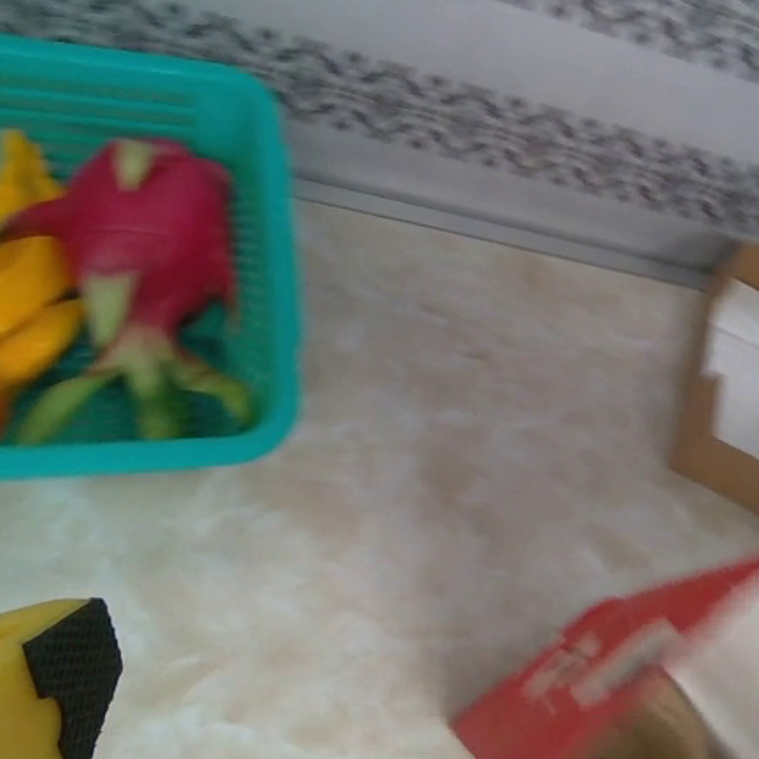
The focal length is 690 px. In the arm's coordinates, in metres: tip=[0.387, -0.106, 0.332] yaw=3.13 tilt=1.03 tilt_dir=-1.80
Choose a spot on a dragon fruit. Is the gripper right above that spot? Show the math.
Dragon fruit: pixel (148, 242)
Going straight down, the gripper lands at: (250, 753)
Offset right in the picture ~ -0.096 m
Offset up in the picture ~ 0.232 m
Picture right, in the arm's axes = (cos(yaw), sin(yaw)) = (cos(3.13), sin(3.13)) = (-1.000, 0.012)
Picture up, in the arm's axes = (-sin(yaw), cos(yaw)) = (-0.012, -1.000)
Move = offset right * picture right + offset up * picture up = -0.096 * (-1.000, 0.012) + 0.232 * (-0.012, -1.000) = (0.093, -0.233) m
New position = tip + move = (0.387, -0.106) + (0.093, -0.233) = (0.480, -0.339) m
Length of the move = sqrt(0.093**2 + (-0.233)**2) = 0.251 m
Lined up (within 0.02 m)? 0.251 >= 0.02, so no
